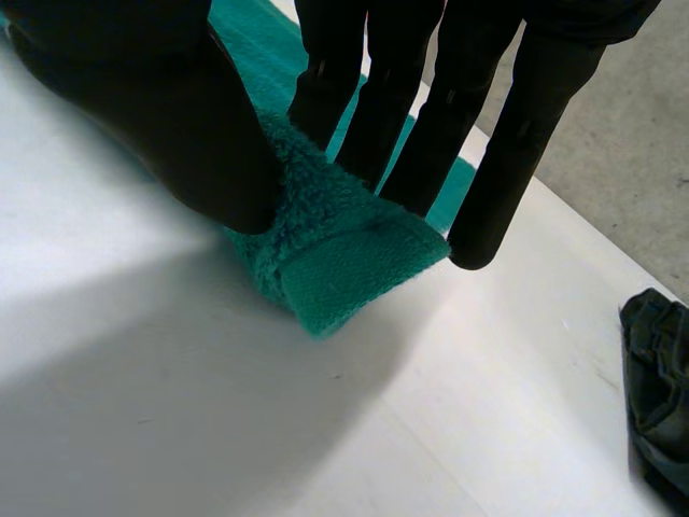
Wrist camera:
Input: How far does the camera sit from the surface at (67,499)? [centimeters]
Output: 9.1
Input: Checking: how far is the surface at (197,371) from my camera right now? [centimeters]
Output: 12.5
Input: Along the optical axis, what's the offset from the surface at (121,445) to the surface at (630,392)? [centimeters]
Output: 14.8
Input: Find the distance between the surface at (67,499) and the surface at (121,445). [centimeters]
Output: 1.4
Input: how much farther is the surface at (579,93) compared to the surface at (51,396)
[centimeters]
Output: 43.8
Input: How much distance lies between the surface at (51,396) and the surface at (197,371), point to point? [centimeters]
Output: 3.6
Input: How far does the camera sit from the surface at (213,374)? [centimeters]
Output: 12.6
